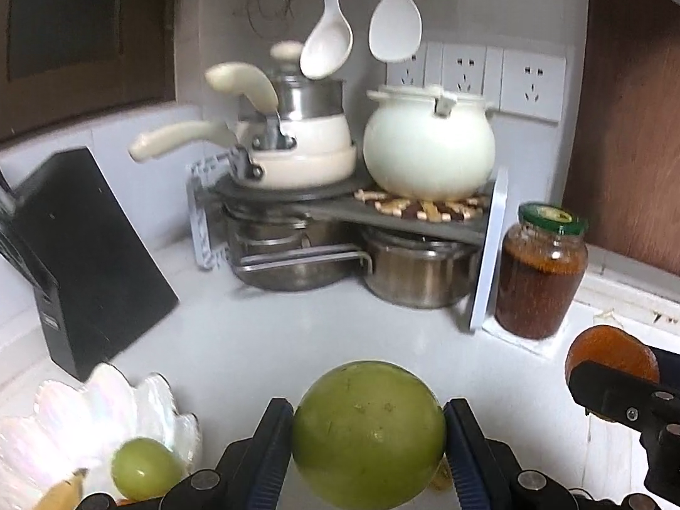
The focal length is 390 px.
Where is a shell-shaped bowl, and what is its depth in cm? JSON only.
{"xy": [74, 431], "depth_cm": 24.4}
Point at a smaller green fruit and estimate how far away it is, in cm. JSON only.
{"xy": [147, 470], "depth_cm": 20.8}
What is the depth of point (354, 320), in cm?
45.5
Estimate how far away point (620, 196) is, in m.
0.40
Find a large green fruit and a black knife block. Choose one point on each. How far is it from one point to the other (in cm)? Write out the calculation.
Large green fruit: pixel (370, 425), depth ≈ 9.6 cm
Black knife block: pixel (101, 292), depth ≈ 33.4 cm
Gap in the image plane ≈ 28.2 cm
Depth gap = 33.4 - 9.6 = 23.8 cm
Straight-line distance = √(gap in the image plane² + depth gap²) = √(28.2² + 23.8²) = 36.9 cm
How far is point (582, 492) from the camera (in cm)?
25.5
